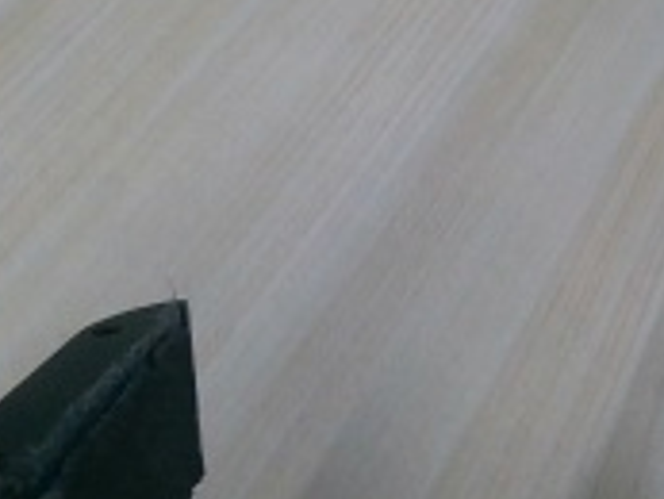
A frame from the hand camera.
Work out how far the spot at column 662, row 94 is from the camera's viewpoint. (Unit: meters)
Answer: 0.161m, roughly.
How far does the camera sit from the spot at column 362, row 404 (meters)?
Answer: Its depth is about 0.133m.
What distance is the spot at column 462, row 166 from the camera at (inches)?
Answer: Roughly 6.1in.
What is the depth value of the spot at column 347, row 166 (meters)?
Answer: Depth: 0.156m.
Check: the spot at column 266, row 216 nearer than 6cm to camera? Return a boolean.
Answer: False
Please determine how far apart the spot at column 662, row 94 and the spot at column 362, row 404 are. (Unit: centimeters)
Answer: It's about 8.7cm.
